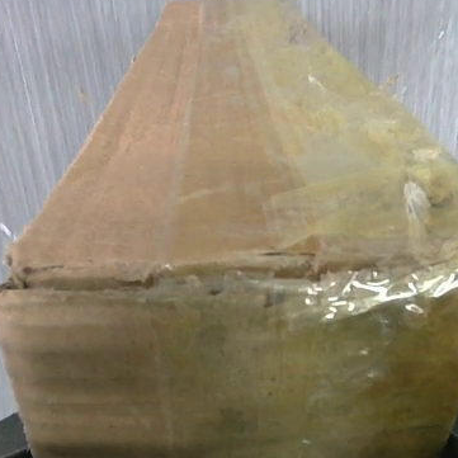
**you're the gripper. is the box at column 245, row 307 less than 3.6 cm from your fingertips?**
no

